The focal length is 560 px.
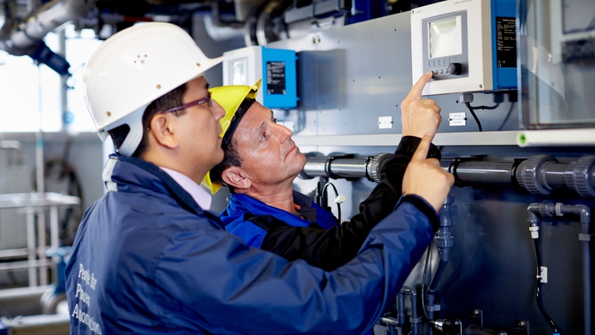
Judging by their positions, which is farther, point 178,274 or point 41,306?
point 41,306

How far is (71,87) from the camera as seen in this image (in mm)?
3795

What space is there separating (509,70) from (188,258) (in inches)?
39.2

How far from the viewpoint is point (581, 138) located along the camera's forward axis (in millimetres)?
1003

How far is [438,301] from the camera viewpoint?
69.7 inches

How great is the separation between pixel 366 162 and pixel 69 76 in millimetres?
2809

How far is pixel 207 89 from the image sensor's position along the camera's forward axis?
1173mm

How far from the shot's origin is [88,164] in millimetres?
6031

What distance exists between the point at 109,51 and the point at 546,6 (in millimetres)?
943

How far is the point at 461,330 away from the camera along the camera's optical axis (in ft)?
5.39

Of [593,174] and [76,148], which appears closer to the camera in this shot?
[593,174]

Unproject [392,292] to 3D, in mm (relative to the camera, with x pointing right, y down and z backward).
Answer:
(172, 227, -1019)

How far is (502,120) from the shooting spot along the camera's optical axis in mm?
1566

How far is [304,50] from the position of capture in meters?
2.35

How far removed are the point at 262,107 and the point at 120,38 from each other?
534 mm

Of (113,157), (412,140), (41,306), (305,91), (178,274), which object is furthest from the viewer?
(41,306)

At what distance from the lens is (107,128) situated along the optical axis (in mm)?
1142

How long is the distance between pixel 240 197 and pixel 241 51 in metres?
0.94

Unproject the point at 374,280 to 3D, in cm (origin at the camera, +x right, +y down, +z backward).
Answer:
(13, 20, -98)

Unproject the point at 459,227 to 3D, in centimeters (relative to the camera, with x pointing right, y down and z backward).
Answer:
(49, 18, -171)

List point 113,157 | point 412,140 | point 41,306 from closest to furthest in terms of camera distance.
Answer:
point 113,157 < point 412,140 < point 41,306

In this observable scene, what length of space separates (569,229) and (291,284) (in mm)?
823

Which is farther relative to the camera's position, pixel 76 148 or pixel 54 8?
pixel 76 148
